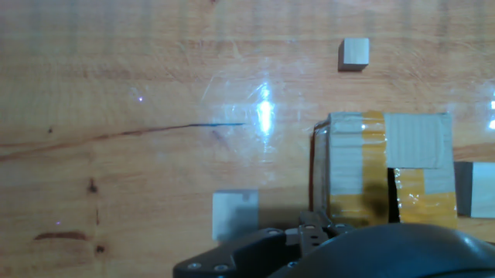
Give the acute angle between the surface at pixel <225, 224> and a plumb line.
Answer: 88°
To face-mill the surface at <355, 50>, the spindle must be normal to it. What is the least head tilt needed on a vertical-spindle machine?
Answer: 1°
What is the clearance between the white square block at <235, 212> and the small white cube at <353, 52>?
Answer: 17 centimeters
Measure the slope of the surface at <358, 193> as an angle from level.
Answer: 4°
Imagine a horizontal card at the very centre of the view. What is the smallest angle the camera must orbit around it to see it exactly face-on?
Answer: 3°
